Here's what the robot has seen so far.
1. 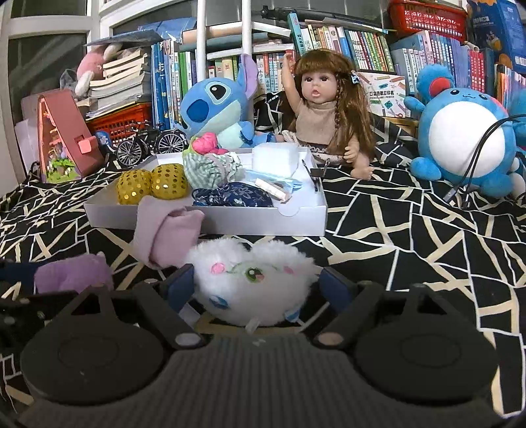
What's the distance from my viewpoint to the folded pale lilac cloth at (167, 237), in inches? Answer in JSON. {"value_in": 7.4}
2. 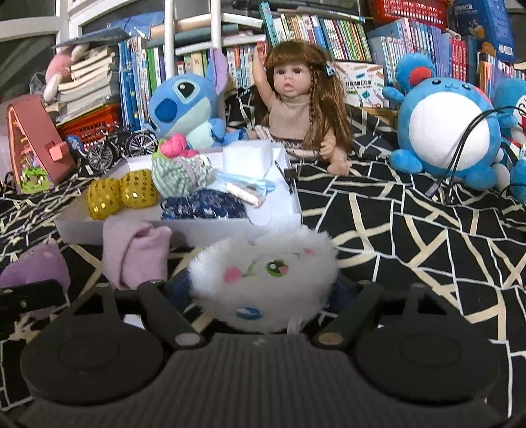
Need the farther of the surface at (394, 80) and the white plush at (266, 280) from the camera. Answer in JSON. {"value": "surface at (394, 80)"}
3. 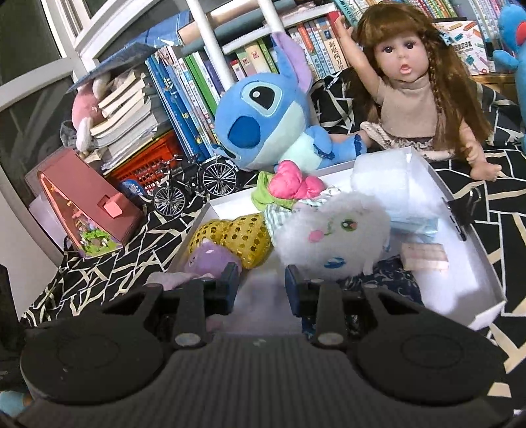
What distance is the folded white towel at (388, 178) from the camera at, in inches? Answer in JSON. {"value_in": 8.7}
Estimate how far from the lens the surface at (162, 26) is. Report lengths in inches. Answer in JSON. {"value_in": 18.9}
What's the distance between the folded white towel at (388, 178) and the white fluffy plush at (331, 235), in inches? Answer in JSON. {"value_in": 4.4}
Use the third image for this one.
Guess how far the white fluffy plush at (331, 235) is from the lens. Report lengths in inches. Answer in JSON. {"value_in": 6.4}
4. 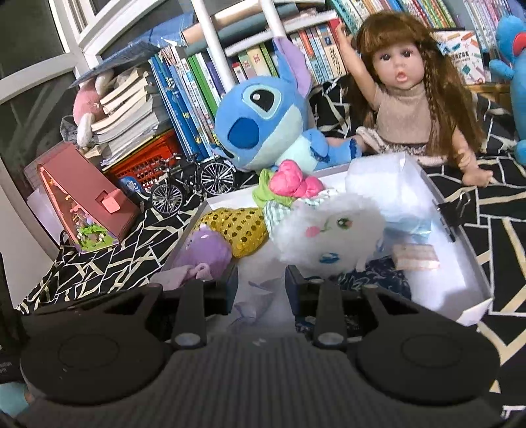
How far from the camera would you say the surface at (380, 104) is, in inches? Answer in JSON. {"value_in": 11.0}
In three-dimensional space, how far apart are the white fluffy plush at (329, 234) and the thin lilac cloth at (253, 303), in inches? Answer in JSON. {"value_in": 3.1}
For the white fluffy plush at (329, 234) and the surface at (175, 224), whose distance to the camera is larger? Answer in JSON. {"value": "surface at (175, 224)"}
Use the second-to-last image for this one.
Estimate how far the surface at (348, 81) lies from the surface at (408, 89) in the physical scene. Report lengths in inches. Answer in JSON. {"value_in": 4.0}
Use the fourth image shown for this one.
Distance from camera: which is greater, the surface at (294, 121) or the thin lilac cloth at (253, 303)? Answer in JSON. {"value": "surface at (294, 121)"}
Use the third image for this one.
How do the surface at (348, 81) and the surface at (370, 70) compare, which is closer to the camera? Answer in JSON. {"value": "surface at (370, 70)"}
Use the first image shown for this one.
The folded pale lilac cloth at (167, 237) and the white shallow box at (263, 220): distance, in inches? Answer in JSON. {"value_in": 3.7}
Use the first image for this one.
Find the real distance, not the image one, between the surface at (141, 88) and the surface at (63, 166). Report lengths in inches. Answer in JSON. {"value_in": 11.5}
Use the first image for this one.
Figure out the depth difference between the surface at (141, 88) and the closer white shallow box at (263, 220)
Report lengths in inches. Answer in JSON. {"value_in": 9.9}
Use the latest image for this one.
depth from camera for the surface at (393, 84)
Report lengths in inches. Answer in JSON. {"value_in": 9.5}
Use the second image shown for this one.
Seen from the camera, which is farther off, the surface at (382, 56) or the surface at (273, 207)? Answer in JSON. {"value": "surface at (382, 56)"}
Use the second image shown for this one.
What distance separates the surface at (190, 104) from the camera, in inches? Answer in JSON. {"value_in": 15.2}
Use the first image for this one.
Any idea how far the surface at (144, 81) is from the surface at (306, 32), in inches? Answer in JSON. {"value_in": 16.1}
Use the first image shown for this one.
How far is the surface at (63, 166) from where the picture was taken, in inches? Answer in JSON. {"value_in": 19.1}
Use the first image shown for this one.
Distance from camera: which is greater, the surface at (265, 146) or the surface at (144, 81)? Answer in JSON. {"value": "surface at (144, 81)"}
